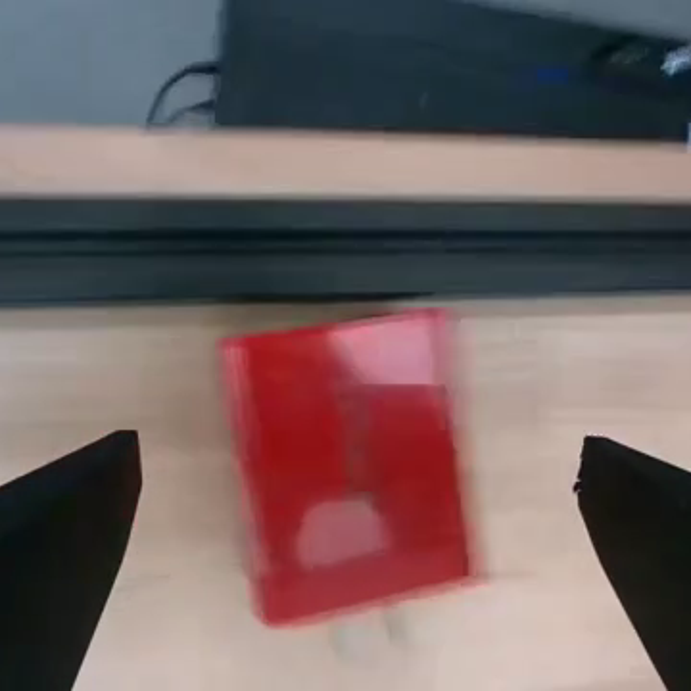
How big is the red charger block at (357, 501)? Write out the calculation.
True size ≈ 5.5 cm
Edges: (334, 325), (371, 603)
Size in pixels = √((371 - 334)² + (603 - 325)²) = 280 px
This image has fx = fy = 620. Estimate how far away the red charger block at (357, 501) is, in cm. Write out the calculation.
Distance from the camera = focal length · true size / size in pixels = 620 · 5.5 / 280 = 12.2 cm
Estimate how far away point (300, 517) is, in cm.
12.0
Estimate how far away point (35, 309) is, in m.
0.13
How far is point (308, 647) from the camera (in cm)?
14.5
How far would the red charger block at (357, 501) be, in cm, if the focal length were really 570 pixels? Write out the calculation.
Distance from the camera = focal length · true size / size in pixels = 570 · 5.5 / 280 = 11.2 cm
